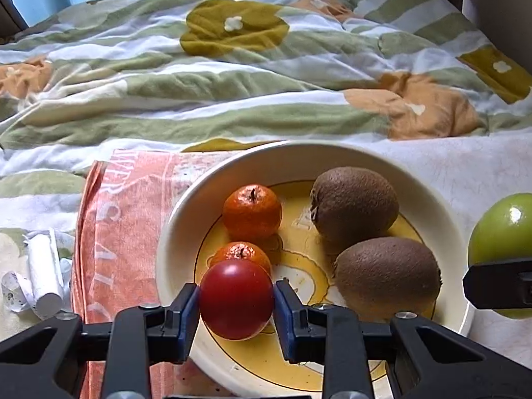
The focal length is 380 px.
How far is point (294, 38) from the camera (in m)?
0.771
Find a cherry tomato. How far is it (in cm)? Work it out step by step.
Location: (237, 298)
Edge pixels: (236, 258), (236, 340)
Span in pixels = 340 − 258 = 82 px
Actual span ≈ 3.1 cm
Distance from the camera = focal length × actual span / span in pixels = 380 × 3.1 / 82 = 14.4 cm
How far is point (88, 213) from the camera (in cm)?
28.0
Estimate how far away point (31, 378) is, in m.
0.063
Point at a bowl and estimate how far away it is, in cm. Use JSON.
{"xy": [187, 204], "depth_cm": 25.1}
